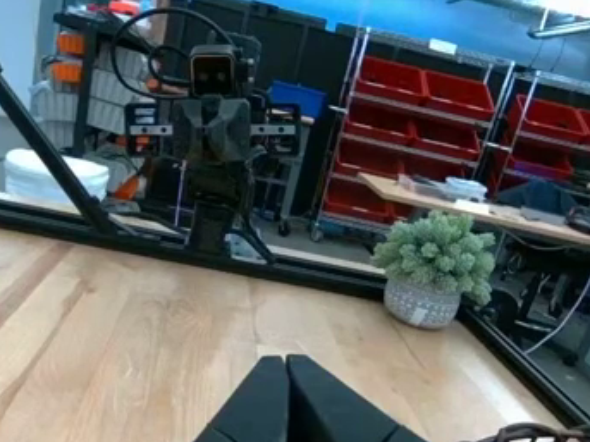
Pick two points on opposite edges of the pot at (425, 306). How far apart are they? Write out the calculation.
Physical size: about 8.6 cm
Edge pixels: (384, 297), (455, 314)
Size in the image = sqrt((455 - 384)^2 + (314 - 297)^2) = 73 px
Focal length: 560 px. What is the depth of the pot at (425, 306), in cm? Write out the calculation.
Distance from the camera = focal length * physical size / size in the image = 560 * 8.6 / 73 = 66.0 cm
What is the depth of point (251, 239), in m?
0.78
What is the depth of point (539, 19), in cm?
443.5
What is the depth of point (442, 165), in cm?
390.1
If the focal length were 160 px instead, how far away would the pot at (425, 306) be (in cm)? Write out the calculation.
Distance from the camera = focal length * physical size / size in the image = 160 * 8.6 / 73 = 18.8 cm
